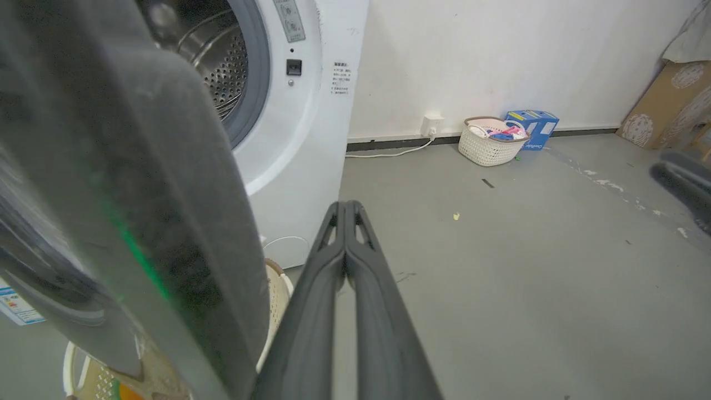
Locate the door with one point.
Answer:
(138, 194)

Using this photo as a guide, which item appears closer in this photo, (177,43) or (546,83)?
(177,43)

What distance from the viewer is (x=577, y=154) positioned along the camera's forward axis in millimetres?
1483

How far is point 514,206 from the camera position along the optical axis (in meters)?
1.035

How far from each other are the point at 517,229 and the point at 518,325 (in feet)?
1.253

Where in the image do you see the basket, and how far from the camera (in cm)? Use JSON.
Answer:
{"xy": [278, 278], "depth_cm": 49.7}

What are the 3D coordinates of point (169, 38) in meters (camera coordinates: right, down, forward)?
(-0.413, -0.356, 0.599)

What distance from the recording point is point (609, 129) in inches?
76.15

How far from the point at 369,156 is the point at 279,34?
84.1 centimetres

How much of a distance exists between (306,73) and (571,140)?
6.327ft

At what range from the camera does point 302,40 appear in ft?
1.204

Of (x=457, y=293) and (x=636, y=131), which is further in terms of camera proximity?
(x=636, y=131)

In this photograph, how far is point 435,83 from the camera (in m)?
1.127

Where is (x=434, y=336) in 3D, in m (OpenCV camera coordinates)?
(0.187, 0.320, 0.600)

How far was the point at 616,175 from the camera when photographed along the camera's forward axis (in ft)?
4.378

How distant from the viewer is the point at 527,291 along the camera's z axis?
2.385 ft

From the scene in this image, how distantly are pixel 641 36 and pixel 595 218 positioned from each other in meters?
1.294

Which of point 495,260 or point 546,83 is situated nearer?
point 495,260

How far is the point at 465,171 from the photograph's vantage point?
3.904ft
